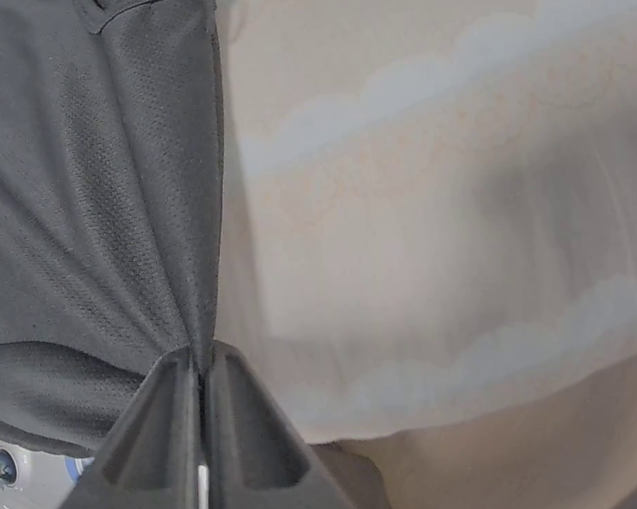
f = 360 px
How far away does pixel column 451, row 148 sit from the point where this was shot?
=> 9.6 centimetres
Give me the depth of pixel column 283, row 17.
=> 10.8 centimetres
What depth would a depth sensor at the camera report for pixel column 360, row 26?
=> 10.3 centimetres
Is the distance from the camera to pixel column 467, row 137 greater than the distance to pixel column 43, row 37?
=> no
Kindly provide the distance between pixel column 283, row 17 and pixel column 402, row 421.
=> 13.4 centimetres
